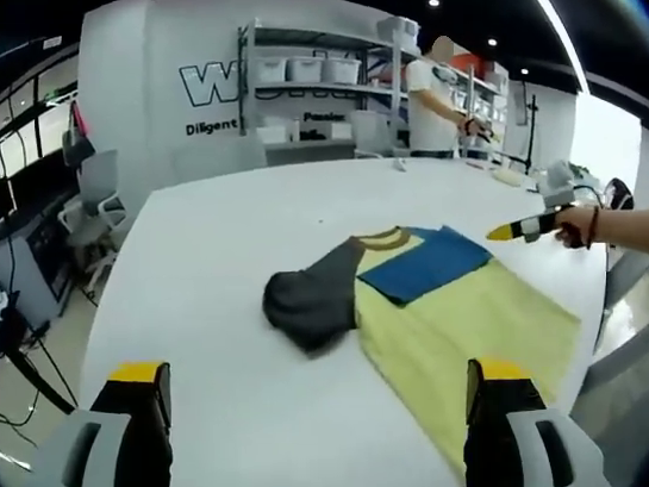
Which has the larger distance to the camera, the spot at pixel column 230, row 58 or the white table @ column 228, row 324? The spot at pixel column 230, row 58.
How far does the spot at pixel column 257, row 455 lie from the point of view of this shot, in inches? 6.3in.
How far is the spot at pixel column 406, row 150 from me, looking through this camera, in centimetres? 208.4cm.
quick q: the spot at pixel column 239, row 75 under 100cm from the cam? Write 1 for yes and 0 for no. 0
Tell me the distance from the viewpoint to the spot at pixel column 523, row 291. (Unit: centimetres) 34.5cm.
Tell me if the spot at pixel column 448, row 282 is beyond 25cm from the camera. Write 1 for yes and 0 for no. 1
